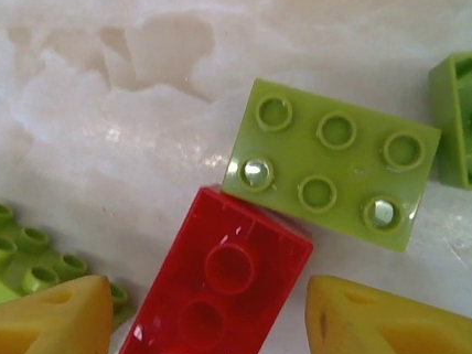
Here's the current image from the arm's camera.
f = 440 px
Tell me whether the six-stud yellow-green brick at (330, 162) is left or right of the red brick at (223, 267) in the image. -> right
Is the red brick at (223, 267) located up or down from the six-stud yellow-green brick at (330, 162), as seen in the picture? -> down
